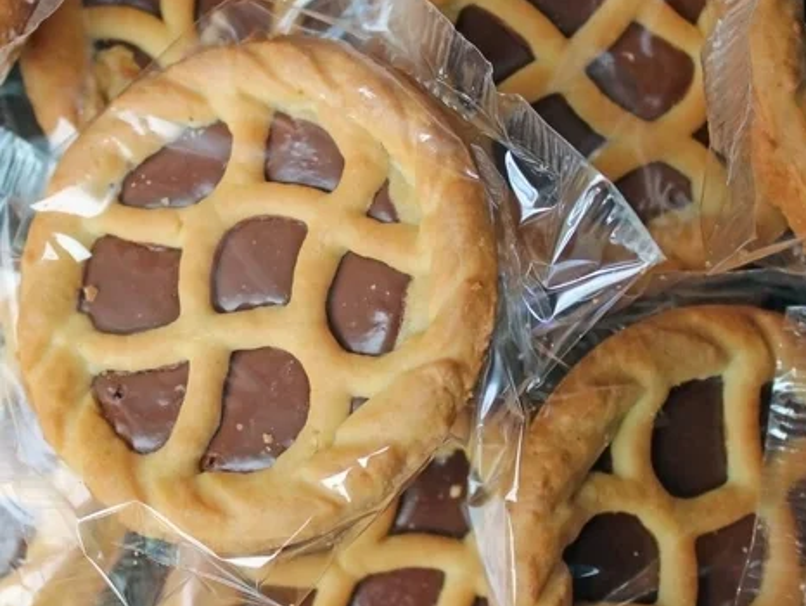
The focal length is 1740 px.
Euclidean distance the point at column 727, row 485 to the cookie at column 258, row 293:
0.09 m
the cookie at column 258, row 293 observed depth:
0.28 m
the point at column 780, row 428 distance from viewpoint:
0.31 m
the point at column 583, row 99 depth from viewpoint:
0.32 m
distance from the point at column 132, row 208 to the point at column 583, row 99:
0.09 m
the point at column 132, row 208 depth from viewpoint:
0.29 m
